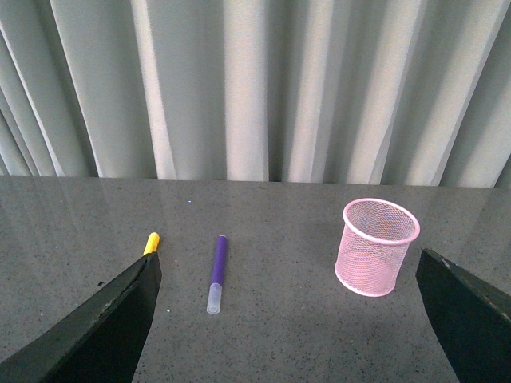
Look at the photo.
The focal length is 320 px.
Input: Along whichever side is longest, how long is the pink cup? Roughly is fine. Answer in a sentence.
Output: The estimate for the length of the pink cup is 12 cm.
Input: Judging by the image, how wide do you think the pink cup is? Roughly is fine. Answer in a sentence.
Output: The breadth of the pink cup is about 7 cm.
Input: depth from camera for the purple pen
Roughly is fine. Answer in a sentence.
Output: The camera is separated from the purple pen by 42 cm.
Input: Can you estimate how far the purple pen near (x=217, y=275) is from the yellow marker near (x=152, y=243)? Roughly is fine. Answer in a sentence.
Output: distance from the yellow marker near (x=152, y=243) to the purple pen near (x=217, y=275) is roughly 12 cm
